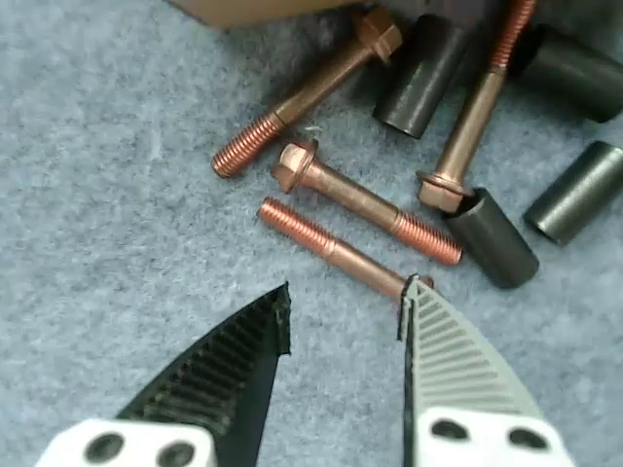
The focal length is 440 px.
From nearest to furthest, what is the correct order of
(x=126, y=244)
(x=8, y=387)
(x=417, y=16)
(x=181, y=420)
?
(x=181, y=420)
(x=417, y=16)
(x=126, y=244)
(x=8, y=387)

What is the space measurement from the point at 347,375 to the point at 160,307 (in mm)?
81

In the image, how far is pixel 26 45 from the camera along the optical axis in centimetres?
14.9

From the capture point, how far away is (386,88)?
14.1cm

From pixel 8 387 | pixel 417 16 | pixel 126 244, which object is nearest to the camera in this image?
pixel 417 16

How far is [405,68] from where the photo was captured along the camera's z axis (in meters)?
0.136

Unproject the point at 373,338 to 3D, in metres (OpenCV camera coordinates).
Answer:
(0.025, 0.042, 0.177)

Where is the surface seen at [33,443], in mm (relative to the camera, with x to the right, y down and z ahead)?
(-125, 95, 197)

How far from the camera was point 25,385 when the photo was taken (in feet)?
0.617

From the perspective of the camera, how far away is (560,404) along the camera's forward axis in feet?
0.606

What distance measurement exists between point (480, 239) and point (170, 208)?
11.1cm

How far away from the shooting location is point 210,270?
17.1cm

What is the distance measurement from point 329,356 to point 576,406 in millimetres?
107

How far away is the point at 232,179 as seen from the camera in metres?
0.161

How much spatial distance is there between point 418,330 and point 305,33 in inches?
4.02

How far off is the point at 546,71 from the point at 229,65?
101mm

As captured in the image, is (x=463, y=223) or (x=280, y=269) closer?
(x=463, y=223)

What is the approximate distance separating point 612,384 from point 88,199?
22.2 centimetres

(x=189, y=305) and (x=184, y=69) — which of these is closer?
(x=184, y=69)

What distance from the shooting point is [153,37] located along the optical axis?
0.484ft

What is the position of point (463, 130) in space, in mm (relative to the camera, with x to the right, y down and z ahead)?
(50, -34, 144)

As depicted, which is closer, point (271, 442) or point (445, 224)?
point (445, 224)

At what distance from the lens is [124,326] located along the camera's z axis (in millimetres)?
178
